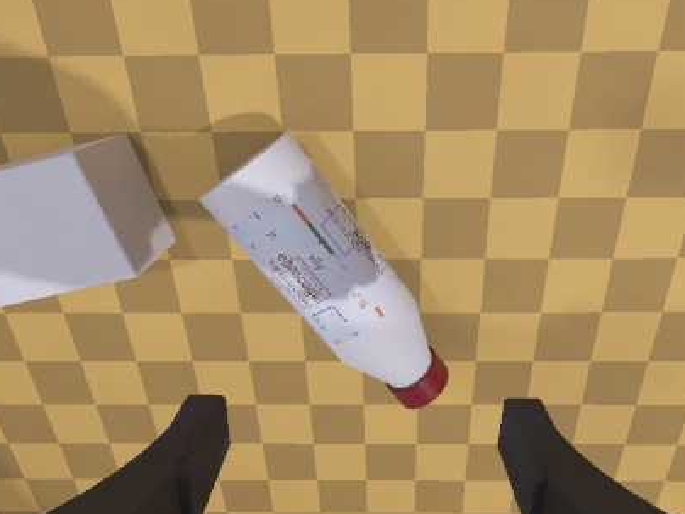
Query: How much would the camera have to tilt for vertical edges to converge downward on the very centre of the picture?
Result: ~27°
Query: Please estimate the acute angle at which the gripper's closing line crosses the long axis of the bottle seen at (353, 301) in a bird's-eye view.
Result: ~54°
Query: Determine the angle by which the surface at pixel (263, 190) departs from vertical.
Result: ~69°
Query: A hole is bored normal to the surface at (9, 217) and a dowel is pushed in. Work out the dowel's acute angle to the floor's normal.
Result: ~0°
